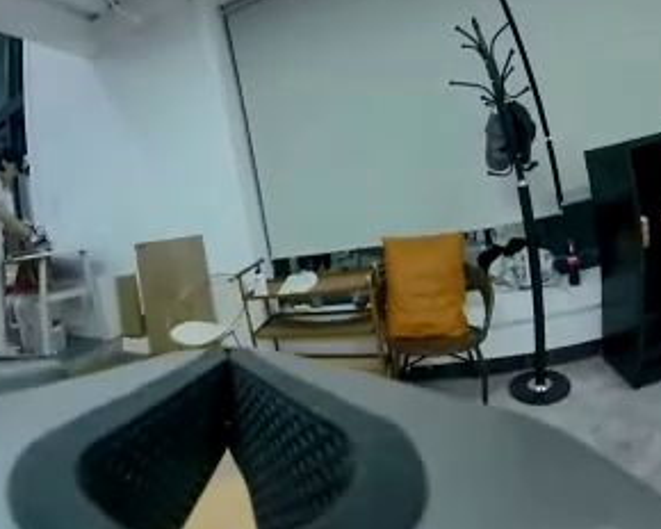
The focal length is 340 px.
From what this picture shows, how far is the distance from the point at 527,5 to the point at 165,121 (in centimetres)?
240.3

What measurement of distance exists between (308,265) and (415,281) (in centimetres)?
84.7

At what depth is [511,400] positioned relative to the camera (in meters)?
1.673

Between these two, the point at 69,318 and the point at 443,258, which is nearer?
the point at 443,258

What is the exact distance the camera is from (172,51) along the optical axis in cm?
187.8

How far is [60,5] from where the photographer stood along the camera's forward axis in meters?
1.506

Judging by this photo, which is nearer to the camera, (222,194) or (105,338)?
(222,194)

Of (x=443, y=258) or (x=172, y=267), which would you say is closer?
(x=443, y=258)

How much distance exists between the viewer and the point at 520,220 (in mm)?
1891

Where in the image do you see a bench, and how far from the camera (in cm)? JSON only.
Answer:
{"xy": [30, 256], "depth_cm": 167.2}

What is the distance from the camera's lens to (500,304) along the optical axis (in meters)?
1.908

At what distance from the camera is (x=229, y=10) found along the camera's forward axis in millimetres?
1921

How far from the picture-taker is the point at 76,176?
2285 mm

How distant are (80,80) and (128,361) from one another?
2.343 metres

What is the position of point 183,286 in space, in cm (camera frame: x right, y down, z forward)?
(-97.3, 17.7, 221.2)

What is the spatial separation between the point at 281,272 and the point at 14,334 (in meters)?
2.226

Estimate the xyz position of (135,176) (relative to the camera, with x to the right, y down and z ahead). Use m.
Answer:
(-1.391, -0.597, 2.152)

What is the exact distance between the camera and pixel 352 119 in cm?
195.2
